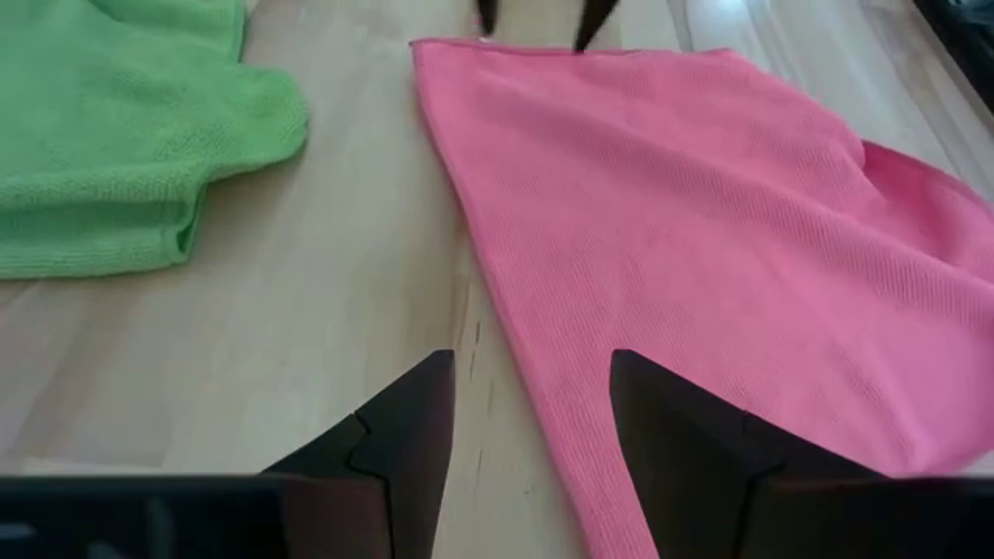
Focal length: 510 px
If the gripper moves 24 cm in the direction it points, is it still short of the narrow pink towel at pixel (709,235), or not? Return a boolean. false
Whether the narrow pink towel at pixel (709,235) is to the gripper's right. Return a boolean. true
